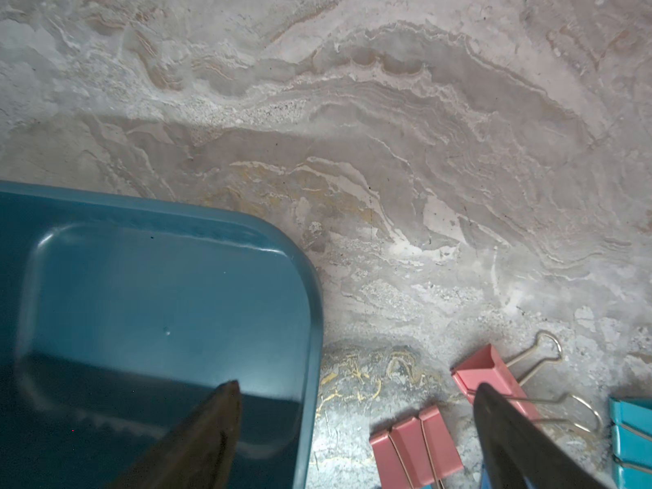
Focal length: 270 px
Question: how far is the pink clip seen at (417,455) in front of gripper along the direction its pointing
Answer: 34 mm.

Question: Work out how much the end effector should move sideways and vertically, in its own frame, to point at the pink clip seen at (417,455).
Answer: Right 36 mm, then down 99 mm.

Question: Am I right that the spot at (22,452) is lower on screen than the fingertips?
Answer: Yes.

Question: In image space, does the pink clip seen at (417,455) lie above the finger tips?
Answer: No.

